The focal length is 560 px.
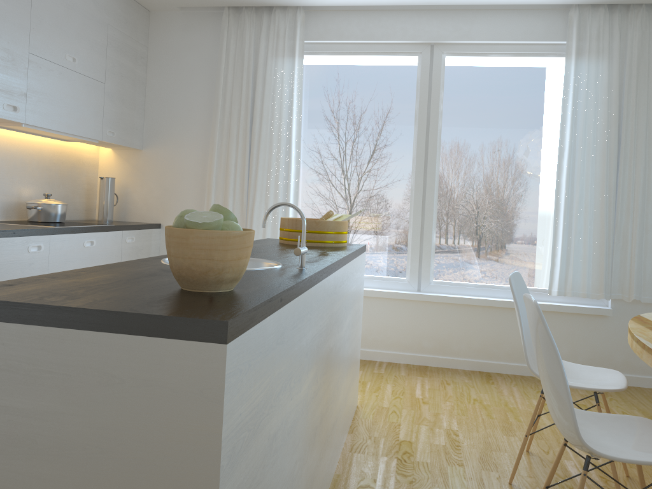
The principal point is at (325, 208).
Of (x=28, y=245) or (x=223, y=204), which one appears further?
(x=223, y=204)

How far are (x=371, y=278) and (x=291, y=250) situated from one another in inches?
77.0

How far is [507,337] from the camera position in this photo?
13.7 feet

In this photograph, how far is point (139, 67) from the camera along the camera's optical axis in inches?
179

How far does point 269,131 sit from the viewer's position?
442 centimetres

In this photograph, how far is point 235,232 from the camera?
48.8 inches

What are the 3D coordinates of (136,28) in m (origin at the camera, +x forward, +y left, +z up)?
(4.48, 1.51, 1.44)

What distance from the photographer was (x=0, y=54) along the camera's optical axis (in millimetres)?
3080

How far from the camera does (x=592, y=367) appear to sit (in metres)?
2.65

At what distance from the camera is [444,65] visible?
171 inches

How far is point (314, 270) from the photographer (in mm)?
1801

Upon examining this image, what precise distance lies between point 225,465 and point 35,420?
0.36m

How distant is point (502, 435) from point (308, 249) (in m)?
1.47

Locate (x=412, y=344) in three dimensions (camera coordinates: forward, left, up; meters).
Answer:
(4.29, -0.66, -1.03)

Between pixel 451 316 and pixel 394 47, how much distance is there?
2.12 metres

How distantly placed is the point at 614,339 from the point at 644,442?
8.11ft

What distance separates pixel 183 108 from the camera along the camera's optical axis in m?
4.62

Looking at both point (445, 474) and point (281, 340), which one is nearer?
point (281, 340)

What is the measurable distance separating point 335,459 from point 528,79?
3117 mm

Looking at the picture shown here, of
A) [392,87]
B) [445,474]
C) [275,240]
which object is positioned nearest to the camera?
[445,474]

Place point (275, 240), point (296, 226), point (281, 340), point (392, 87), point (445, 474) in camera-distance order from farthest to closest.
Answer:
point (392, 87) → point (275, 240) → point (296, 226) → point (445, 474) → point (281, 340)

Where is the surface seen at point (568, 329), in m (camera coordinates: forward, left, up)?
(4.11, -1.77, -0.88)
